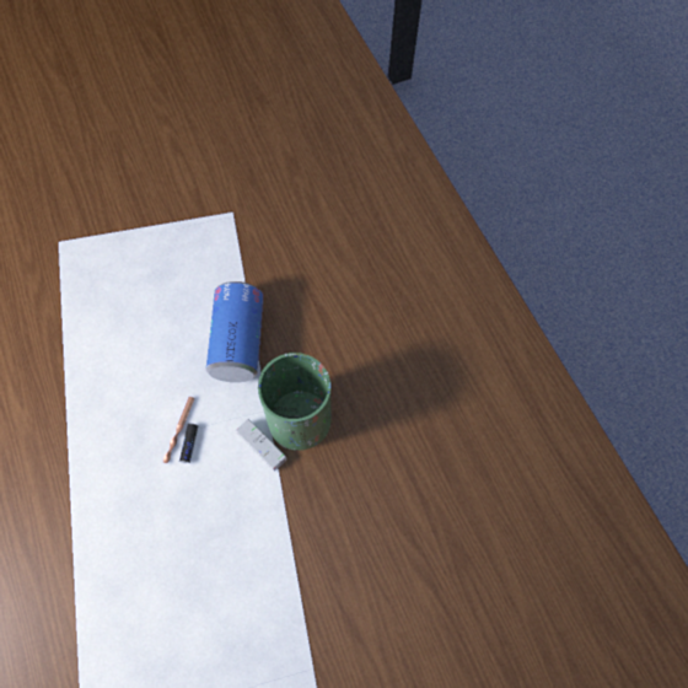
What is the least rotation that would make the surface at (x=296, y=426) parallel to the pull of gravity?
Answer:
~1 deg
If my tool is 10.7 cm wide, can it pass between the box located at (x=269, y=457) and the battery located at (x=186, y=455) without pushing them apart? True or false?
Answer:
false
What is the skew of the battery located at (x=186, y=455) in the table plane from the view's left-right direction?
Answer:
~83 deg
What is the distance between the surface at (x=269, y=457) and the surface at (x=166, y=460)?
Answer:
~13.2 cm
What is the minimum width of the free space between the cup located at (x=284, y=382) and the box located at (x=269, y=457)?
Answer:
~0.7 cm
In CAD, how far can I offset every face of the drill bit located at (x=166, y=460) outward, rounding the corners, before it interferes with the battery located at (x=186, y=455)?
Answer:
~0.5 cm
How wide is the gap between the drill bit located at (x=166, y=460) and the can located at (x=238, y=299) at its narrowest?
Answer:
~3.6 cm
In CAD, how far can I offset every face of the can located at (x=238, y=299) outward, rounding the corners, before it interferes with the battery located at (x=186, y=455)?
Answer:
~6.4 cm
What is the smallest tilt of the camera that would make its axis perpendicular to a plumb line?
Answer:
~66 deg
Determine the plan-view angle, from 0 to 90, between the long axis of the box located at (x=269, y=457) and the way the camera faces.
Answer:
~47 deg
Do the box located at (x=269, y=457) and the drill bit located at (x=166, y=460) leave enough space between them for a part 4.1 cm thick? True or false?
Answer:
true
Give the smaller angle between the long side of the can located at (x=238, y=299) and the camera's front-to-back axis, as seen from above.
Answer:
~1 deg
